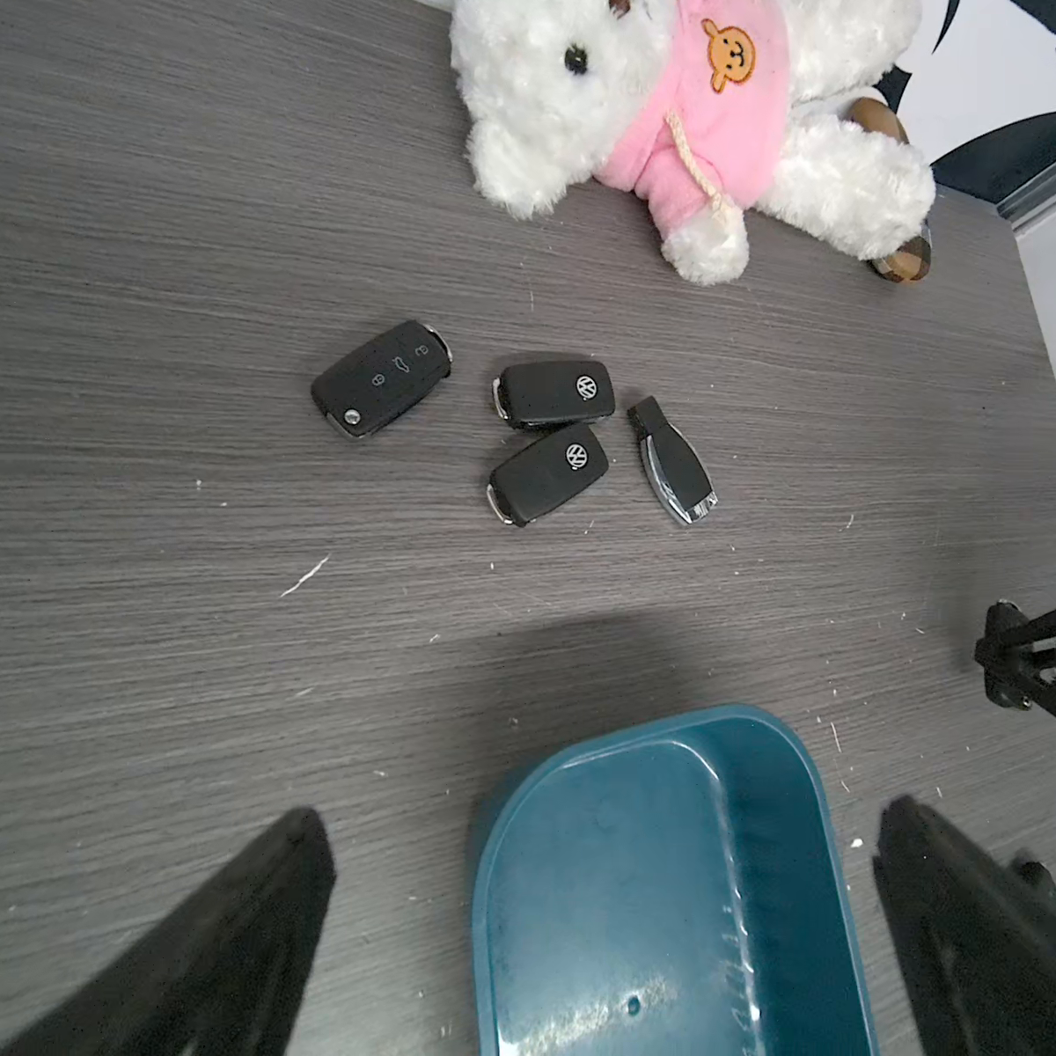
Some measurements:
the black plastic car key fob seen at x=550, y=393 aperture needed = 35 millimetres
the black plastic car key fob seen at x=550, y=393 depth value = 323 millimetres
